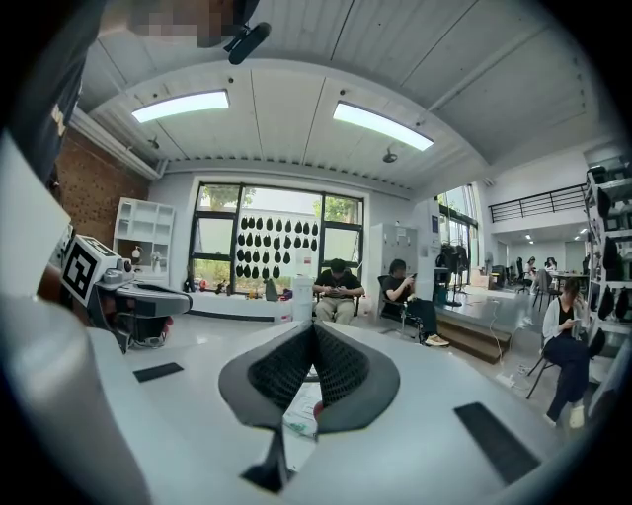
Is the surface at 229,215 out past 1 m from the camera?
Yes

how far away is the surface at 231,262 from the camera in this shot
2.65 m

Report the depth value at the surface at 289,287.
2.90 m

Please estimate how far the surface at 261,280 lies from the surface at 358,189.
2.72 m

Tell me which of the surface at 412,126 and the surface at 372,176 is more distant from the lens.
The surface at 372,176

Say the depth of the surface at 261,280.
2.79 m

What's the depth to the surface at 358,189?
2.96 m

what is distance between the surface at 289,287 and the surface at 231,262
1.24 m

